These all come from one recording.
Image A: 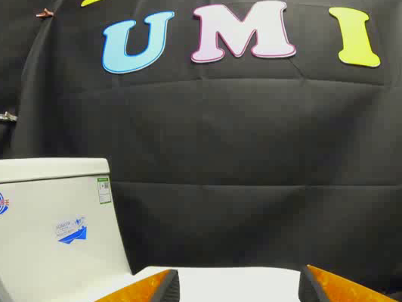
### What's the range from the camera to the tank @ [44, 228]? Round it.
Approximately 34 cm.

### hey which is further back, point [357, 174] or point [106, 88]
Farther: point [106, 88]

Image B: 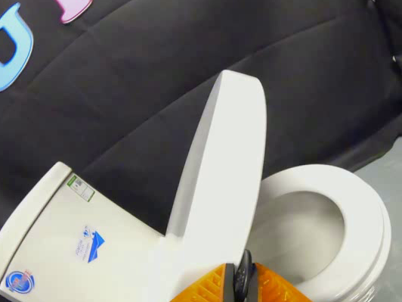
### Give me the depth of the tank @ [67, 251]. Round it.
Roughly 36 cm.

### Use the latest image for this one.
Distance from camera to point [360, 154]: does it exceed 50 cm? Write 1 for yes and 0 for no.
1

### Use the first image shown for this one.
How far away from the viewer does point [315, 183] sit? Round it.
Point [315, 183] sits about 74 cm away.

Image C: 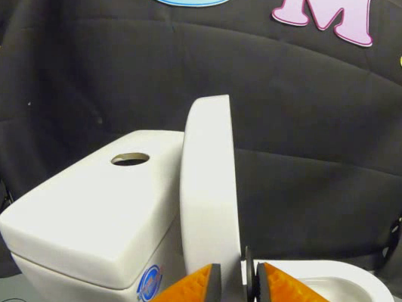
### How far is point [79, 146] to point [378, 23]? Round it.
Close to 119 cm.

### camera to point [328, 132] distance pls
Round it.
Depth: 75 cm.

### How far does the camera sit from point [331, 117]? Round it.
73 cm from the camera.

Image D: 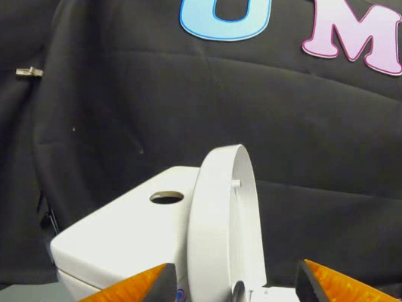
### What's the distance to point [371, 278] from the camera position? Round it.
Somewhere near 77 cm.

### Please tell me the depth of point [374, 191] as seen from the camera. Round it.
Depth: 69 cm.

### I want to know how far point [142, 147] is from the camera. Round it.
Approximately 83 cm.

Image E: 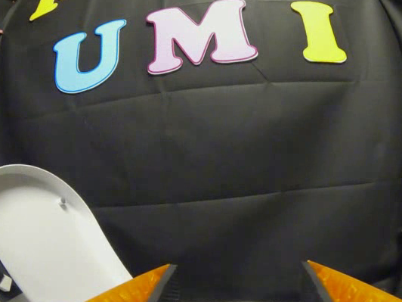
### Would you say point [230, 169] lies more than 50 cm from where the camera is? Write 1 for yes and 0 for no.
1

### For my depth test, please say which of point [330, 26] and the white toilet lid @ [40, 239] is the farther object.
It's point [330, 26].

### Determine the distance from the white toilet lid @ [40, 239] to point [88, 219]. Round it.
The distance is about 13 cm.

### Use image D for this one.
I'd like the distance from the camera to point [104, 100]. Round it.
Estimated at 82 cm.

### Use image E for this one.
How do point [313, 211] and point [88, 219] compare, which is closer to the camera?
The nearer one is point [88, 219].

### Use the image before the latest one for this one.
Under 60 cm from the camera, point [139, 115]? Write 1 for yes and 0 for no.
0

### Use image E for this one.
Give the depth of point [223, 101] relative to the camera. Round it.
The depth is 76 cm.

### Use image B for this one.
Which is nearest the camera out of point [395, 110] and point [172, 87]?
I'd say point [172, 87].

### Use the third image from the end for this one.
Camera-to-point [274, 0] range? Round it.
60 cm from the camera.

